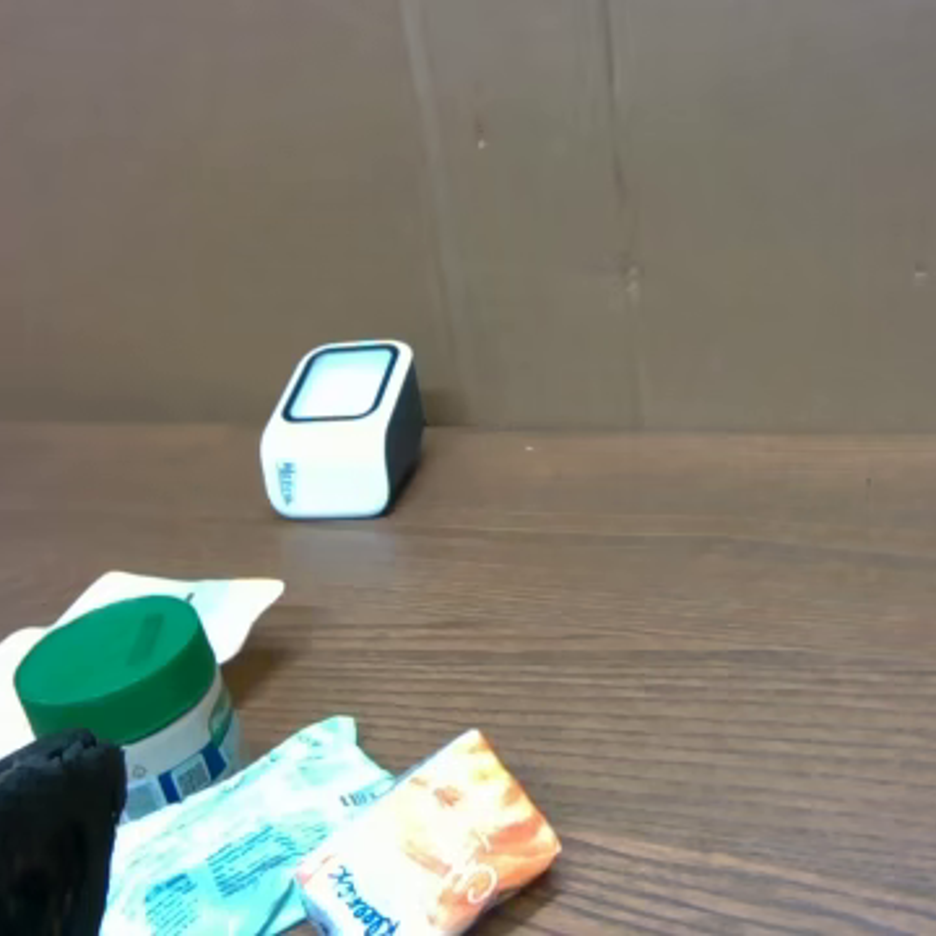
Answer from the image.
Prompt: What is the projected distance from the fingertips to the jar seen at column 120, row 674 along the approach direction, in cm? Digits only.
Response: 16.7

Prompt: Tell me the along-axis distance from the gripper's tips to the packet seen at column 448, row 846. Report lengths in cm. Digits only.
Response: 12.5

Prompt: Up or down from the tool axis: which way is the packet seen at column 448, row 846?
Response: down

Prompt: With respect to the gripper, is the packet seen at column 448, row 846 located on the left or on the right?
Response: left

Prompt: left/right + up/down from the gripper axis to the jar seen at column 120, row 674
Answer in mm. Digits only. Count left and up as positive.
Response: 155, -121

